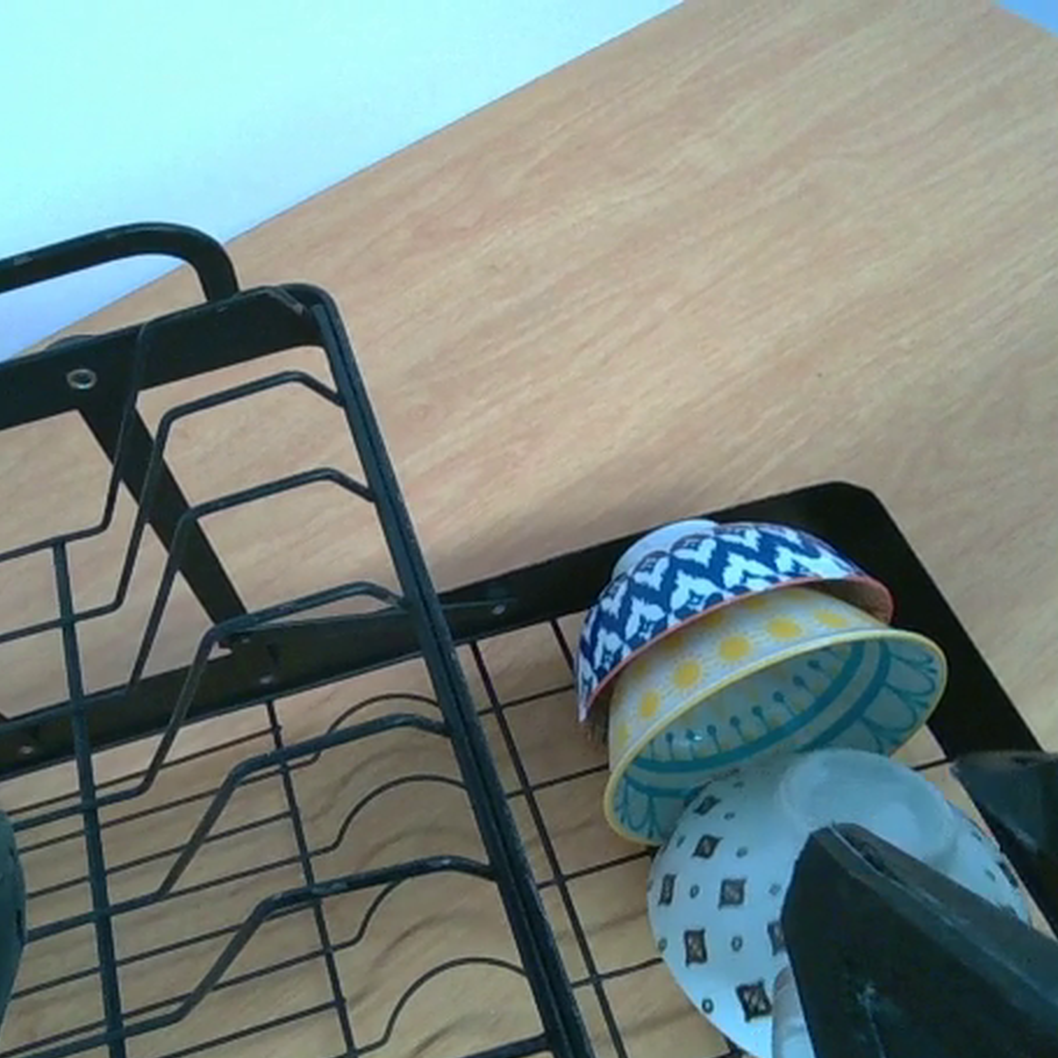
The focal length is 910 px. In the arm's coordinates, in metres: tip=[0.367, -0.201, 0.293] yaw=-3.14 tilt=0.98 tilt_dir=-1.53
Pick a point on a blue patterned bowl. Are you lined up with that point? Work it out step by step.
Blue patterned bowl: at (726, 563)
Going straight down, the gripper lands at: (450, 1023)
Gap right in the picture: about 0.093 m
Gap up in the picture: about 0.127 m
Picture right, in the arm's axes = (cos(yaw), sin(yaw)) = (cos(-3.14), sin(-3.14)) = (-1.000, -0.002)
Picture up, in the arm's axes = (-sin(yaw), cos(yaw)) = (0.002, -1.000)
Move = gap right * picture right + gap up * picture up = 0.093 * (-1.000, -0.002) + 0.127 * (0.002, -1.000) = (-0.093, -0.127) m
Target = tip + move = (0.367, -0.201) + (-0.093, -0.127) = (0.274, -0.328) m
Distance to move = sqrt((-0.093)^2 + (-0.127)^2) = 0.157 m
Lined up (within 0.02 m)? 0.157 >= 0.02, so no
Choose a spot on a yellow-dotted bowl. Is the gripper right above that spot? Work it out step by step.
Yellow-dotted bowl: at (873, 691)
Going straight down, the gripper lands at: (450, 1023)
Gap right in the picture: about 0.157 m
Gap up in the picture: about 0.106 m
Picture right, in the arm's axes = (cos(yaw), sin(yaw)) = (cos(-3.14), sin(-3.14)) = (-1.000, -0.002)
Picture up, in the arm's axes = (-sin(yaw), cos(yaw)) = (0.002, -1.000)
Move = gap right * picture right + gap up * picture up = 0.157 * (-1.000, -0.002) + 0.106 * (0.002, -1.000) = (-0.157, -0.106) m
Target = tip + move = (0.367, -0.201) + (-0.157, -0.106) = (0.210, -0.307) m
Distance to move = sqrt((-0.157)^2 + (-0.106)^2) = 0.189 m
Lined up (within 0.02 m)? 0.189 >= 0.02, so no
